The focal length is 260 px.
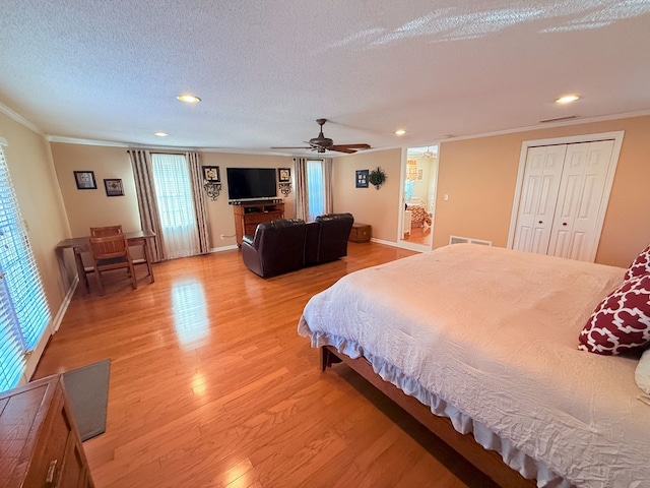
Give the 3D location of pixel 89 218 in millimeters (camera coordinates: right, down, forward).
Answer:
(-4103, -452, 4480)

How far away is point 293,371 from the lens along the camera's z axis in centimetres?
212

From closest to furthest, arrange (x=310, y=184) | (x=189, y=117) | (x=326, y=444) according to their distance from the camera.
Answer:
(x=326, y=444) < (x=189, y=117) < (x=310, y=184)

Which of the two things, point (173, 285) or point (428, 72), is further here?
point (173, 285)

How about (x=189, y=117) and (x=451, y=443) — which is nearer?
(x=451, y=443)

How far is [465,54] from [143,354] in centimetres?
343

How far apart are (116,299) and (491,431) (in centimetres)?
423

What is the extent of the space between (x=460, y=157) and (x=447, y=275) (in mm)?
3558

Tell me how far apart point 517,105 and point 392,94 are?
1482mm

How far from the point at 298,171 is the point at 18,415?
645cm

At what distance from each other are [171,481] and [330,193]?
681cm

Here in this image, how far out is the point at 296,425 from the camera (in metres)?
1.65

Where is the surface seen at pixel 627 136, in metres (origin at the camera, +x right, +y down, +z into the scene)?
(3.70, -1.31, 3.14)

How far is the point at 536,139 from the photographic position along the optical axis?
12.4ft

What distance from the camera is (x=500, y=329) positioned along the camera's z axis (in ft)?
4.08

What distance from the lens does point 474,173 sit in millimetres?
4535

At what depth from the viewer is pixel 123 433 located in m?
1.60

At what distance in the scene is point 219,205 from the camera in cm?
589

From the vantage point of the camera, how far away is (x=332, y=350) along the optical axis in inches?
78.9

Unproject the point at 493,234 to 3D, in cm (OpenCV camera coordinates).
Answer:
(293, -17, 447)

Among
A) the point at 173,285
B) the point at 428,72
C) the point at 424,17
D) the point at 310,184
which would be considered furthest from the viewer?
the point at 310,184

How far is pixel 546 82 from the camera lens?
208cm

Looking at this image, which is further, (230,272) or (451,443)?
(230,272)
